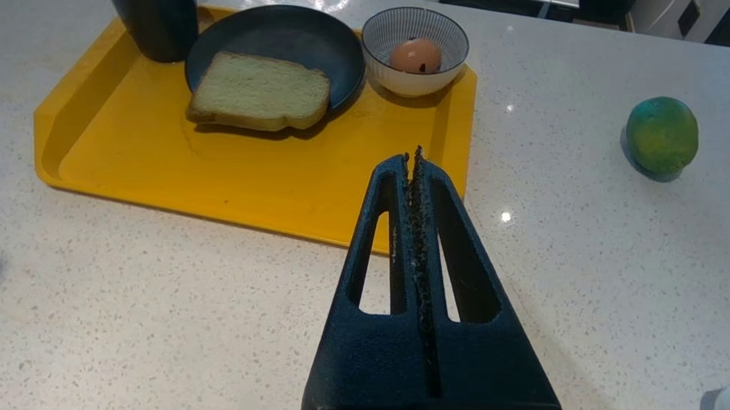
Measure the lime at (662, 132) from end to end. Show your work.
True size ≈ 7.6 cm
Endpoints: (662, 97), (662, 173)
Size in pixels = 173 - 97 = 76 px
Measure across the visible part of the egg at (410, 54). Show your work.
True size ≈ 5.4 cm
Endpoints: (392, 53), (441, 58)
Size in pixels = √((441 - 392)² + (58 - 53)²) = 49 px
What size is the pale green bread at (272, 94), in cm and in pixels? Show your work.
True size ≈ 13.5 cm
Endpoints: (198, 85), (327, 101)
Size in pixels = √((327 - 198)² + (101 - 85)²) = 130 px
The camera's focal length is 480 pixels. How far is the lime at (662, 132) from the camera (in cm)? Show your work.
Depth = focal length × true size / size in pixels = 480 × 7.6 / 76 = 48.0 cm
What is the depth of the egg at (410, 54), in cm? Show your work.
Depth = focal length × true size / size in pixels = 480 × 5.4 / 49 = 52.9 cm
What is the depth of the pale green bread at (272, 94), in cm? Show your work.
Depth = focal length × true size / size in pixels = 480 × 13.5 / 130 = 49.8 cm
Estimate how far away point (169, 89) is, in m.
0.54
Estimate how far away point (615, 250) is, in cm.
44.1
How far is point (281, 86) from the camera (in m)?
0.50
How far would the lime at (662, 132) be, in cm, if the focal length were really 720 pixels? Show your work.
Depth = focal length × true size / size in pixels = 720 × 7.6 / 76 = 72.0 cm
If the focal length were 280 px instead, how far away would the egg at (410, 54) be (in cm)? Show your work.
Depth = focal length × true size / size in pixels = 280 × 5.4 / 49 = 30.9 cm
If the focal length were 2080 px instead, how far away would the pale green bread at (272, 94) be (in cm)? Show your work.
Depth = focal length × true size / size in pixels = 2080 × 13.5 / 130 = 216.0 cm
